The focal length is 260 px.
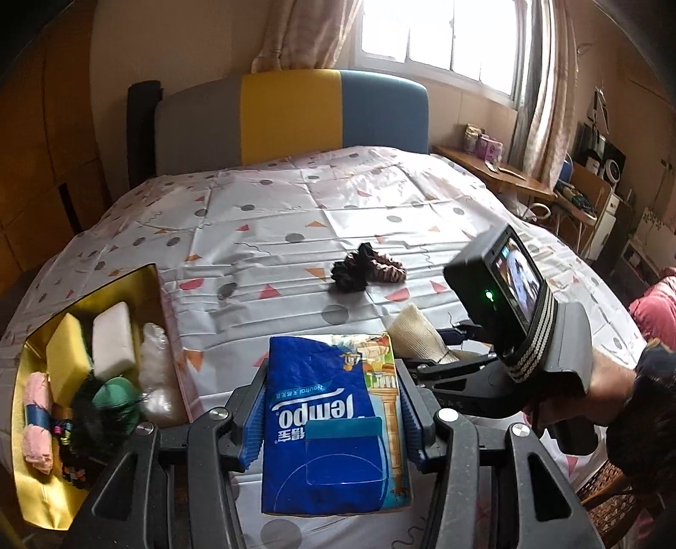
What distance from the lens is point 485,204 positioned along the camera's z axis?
1.736ft

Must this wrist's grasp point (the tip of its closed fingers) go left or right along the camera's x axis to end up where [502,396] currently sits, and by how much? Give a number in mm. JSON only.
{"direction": "right", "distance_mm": 101}

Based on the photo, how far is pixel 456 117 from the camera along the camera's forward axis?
107.1 centimetres

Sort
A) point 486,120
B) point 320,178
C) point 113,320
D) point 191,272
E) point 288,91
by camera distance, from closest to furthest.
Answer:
1. point 113,320
2. point 191,272
3. point 320,178
4. point 288,91
5. point 486,120

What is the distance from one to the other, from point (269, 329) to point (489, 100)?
5.603 ft

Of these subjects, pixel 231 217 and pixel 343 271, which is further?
pixel 231 217

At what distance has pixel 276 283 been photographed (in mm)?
325

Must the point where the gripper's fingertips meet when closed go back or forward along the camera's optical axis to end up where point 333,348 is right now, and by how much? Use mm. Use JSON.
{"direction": "back", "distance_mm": 30}

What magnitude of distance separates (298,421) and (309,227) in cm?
38.8

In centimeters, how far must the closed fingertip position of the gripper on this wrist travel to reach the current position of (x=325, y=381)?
3.9

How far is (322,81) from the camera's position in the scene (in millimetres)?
724

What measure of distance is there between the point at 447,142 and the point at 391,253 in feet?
4.068

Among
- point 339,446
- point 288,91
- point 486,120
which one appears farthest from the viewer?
point 486,120

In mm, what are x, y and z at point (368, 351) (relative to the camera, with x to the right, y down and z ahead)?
(14, 22, 100)

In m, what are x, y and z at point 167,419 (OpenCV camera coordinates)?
(-0.125, 0.094, 0.151)

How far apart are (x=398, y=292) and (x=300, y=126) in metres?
0.803

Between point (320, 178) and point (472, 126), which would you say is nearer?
point (320, 178)

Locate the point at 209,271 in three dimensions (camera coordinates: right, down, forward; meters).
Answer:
(-0.174, -0.034, 0.339)

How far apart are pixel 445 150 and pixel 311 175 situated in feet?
2.792

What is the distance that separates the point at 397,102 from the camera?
2.597 ft

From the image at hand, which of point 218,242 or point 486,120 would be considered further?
point 486,120

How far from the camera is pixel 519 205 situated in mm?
938

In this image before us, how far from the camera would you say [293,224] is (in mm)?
440

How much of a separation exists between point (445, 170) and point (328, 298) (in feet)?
1.936

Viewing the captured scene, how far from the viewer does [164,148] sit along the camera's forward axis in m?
0.743

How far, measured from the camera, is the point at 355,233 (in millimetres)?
427

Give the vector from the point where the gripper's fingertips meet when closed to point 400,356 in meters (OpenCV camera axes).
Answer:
(0.064, 0.023, 0.101)
